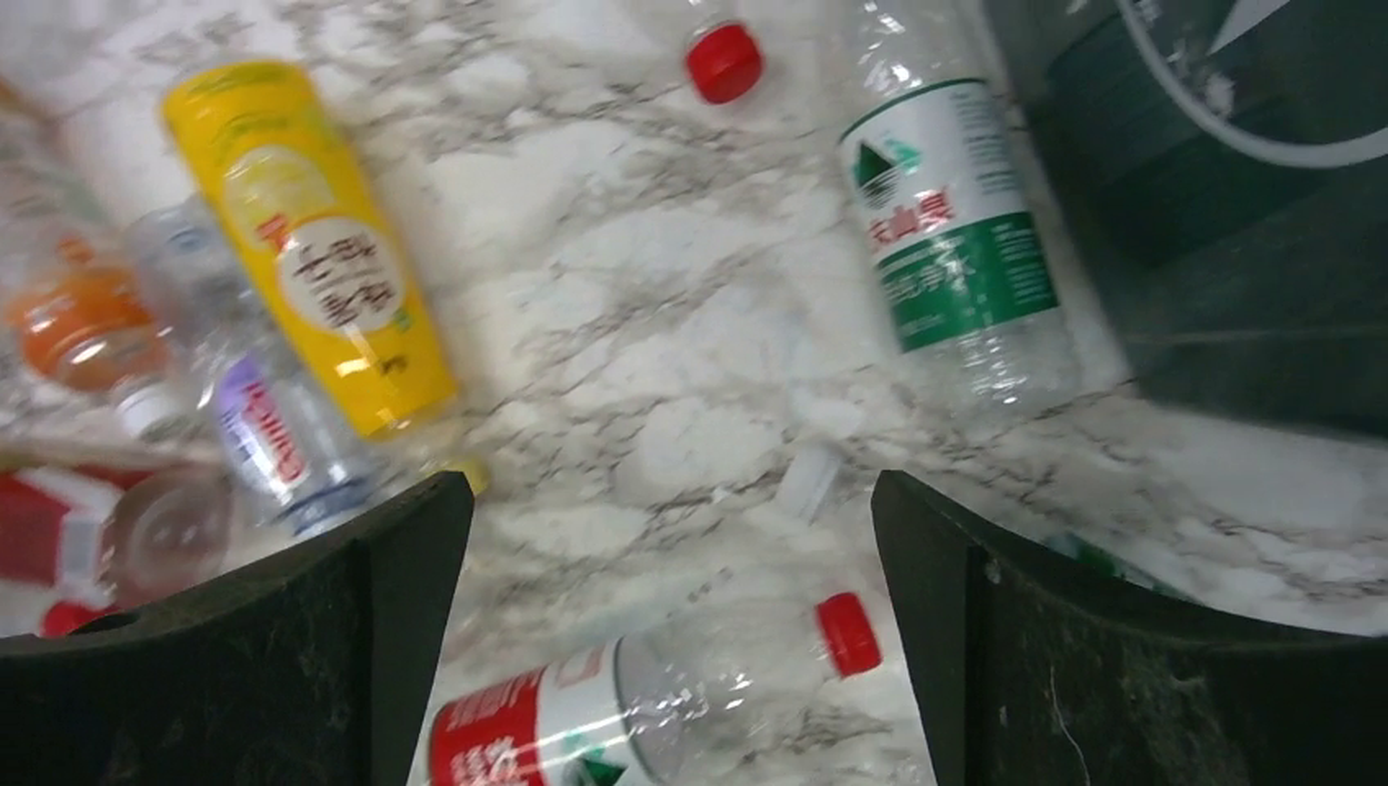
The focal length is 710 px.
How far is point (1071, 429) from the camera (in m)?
0.310
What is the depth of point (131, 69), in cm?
38.6
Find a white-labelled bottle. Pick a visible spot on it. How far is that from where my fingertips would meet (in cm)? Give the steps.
Where the fingertips would meet: at (666, 485), depth: about 14.9 cm
White-labelled bottle: at (927, 171), depth: about 25.9 cm
Forward = object depth - fingertip depth = 25.9 - 14.9 = 11.0 cm
Right of the fingertips: about 9.0 cm
Down from the fingertips: about -10.1 cm
Distance = sqrt(forward^2 + right^2 + down^2) = sqrt(11.0^2 + 9.0^2 + (-10.1)^2) = 17.4 cm
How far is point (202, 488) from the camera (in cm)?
35.6
